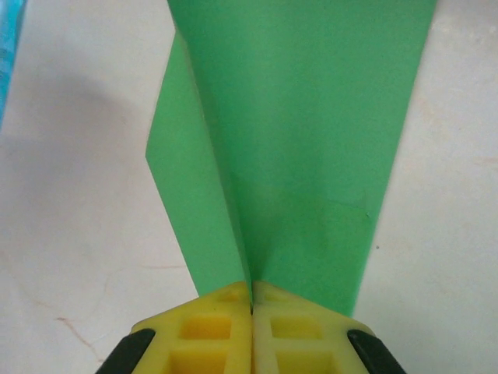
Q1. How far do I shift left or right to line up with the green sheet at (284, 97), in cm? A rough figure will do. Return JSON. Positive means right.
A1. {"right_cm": 1}

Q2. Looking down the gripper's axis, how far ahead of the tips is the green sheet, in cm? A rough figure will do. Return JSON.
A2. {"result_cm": 4}

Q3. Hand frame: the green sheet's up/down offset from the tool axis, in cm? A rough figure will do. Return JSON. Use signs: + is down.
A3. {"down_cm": -5}

